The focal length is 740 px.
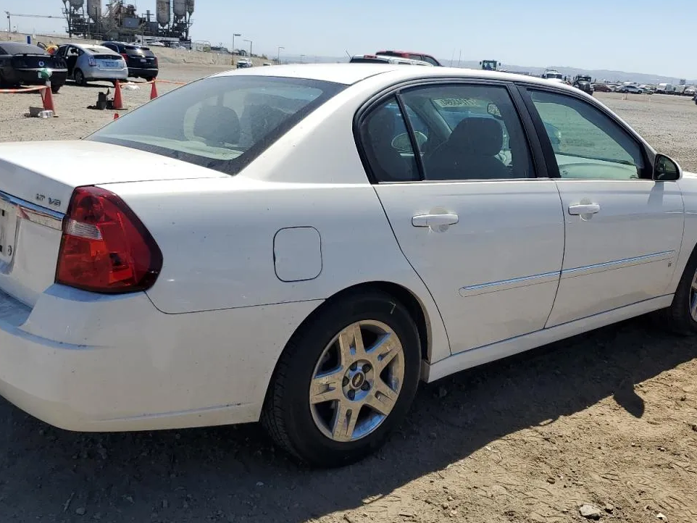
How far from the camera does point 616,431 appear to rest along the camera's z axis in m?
3.62

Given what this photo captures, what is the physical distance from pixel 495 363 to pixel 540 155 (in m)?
1.26

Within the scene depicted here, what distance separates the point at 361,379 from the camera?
3.06 m

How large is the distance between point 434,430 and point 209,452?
106cm

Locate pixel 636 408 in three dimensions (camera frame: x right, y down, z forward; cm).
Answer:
(151, 77, 387)

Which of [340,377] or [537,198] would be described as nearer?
[340,377]

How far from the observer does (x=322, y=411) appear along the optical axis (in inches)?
120

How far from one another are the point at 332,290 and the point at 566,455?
1.43 meters

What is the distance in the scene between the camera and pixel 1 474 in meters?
2.90

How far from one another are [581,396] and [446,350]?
1070mm

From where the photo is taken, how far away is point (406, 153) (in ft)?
10.6

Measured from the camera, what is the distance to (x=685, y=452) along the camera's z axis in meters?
3.47

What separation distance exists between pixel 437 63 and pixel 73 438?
2359 cm

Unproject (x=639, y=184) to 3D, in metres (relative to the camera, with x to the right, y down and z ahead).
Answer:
(1.65, -0.44, 4.21)

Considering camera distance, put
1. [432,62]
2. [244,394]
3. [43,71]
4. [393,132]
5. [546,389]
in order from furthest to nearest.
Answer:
[432,62] → [43,71] → [546,389] → [393,132] → [244,394]

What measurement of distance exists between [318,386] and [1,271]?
1.30 metres

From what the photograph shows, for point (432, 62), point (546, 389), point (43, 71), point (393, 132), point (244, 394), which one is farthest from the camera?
point (432, 62)

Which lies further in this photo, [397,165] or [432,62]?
[432,62]

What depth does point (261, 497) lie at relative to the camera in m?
2.89

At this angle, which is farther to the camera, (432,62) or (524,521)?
(432,62)

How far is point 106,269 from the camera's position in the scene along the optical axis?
242cm

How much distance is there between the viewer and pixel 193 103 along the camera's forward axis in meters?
3.57

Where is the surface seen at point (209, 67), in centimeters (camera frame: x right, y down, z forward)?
(-1134, -1591, 6069)
